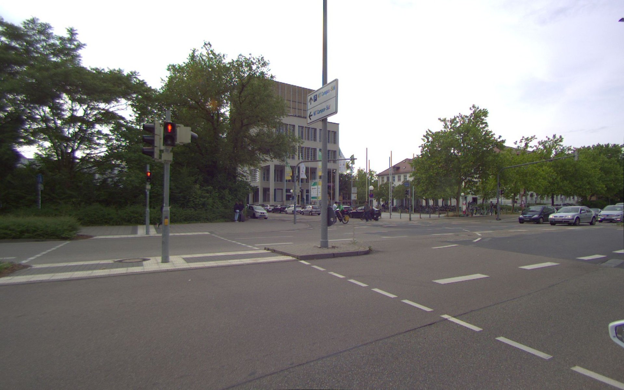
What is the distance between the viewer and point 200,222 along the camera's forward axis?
21764 millimetres

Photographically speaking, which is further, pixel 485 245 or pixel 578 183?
pixel 578 183

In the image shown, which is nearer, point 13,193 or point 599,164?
point 13,193

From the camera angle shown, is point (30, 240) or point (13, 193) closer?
point (30, 240)

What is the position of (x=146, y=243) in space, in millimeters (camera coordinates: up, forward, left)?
(-1553, 11284, 5938)

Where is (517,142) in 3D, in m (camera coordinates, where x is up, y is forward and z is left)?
(7.64, 46.26, -29.33)

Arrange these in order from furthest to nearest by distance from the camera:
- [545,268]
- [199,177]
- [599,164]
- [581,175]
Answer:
[599,164], [581,175], [199,177], [545,268]

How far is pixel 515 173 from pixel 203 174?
136 feet

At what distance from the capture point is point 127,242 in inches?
445

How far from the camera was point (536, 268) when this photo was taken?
6885 mm

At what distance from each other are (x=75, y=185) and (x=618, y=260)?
31.0 meters

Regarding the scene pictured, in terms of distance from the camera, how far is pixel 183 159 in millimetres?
30698

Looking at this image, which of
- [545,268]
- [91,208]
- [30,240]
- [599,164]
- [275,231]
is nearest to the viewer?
[545,268]

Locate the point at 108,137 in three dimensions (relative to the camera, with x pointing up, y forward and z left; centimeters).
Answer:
(476, 2658, 1708)

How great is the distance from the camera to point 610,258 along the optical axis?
8.27 metres

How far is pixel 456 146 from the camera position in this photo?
4051cm

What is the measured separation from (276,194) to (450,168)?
4004 centimetres

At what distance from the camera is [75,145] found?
73.5ft

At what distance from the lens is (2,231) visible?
13285mm

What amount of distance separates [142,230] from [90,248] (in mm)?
7154

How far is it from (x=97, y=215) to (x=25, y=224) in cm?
663

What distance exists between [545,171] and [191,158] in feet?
184

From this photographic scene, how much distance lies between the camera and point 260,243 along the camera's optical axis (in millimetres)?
10964
